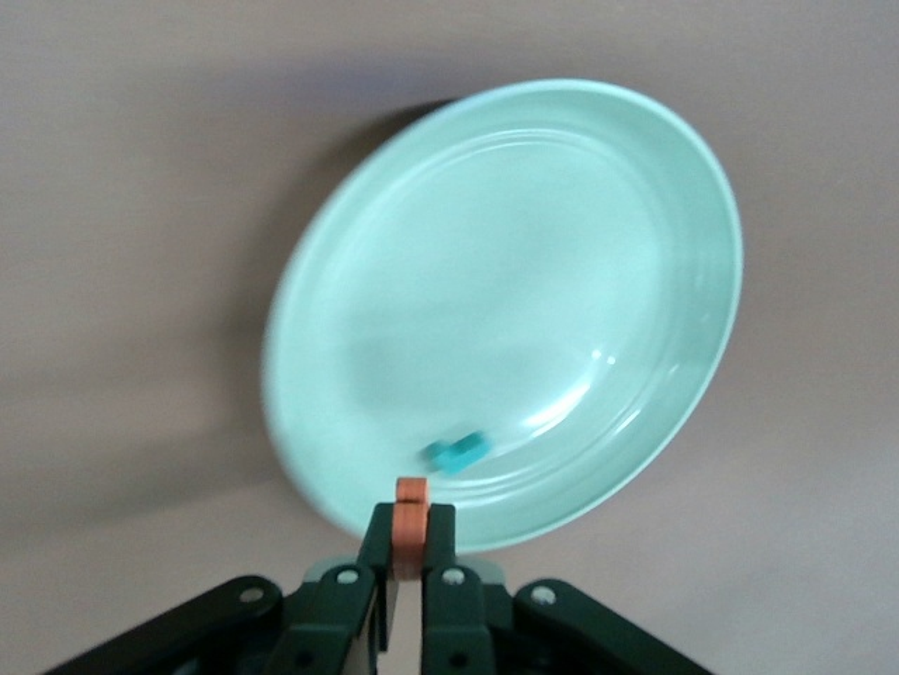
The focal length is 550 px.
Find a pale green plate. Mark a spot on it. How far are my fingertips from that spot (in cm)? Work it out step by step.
Where the fingertips would meet: at (417, 537), depth ≈ 16.4 cm
Pale green plate: at (520, 277), depth ≈ 21.7 cm
Forward = object depth − fingertip depth = 21.7 − 16.4 = 5.3 cm
Right of the fingertips ≈ 3.8 cm
Down from the fingertips ≈ -8.4 cm
Straight-line distance = √(forward² + right² + down²) = √(5.3² + 3.8² + (-8.4)²) = 10.6 cm
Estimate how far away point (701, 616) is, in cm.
41.7
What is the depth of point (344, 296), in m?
0.19
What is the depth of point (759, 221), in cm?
25.8
